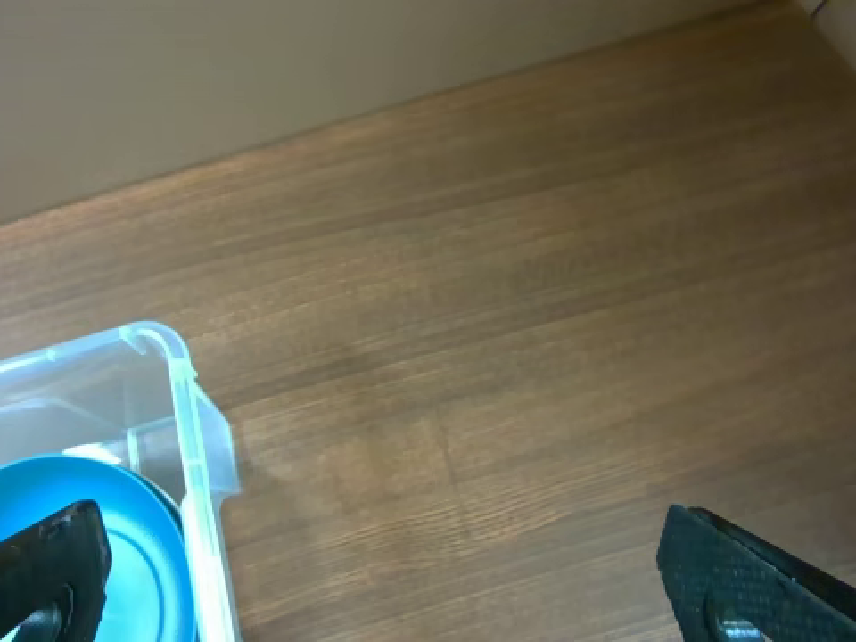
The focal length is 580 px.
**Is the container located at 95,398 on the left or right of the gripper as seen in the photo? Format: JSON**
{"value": "left"}

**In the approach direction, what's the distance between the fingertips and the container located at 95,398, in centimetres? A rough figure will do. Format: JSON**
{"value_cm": 24}

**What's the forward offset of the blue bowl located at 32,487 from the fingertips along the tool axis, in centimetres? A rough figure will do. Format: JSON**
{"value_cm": 22}

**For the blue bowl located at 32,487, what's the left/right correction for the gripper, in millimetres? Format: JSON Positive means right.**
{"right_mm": -237}

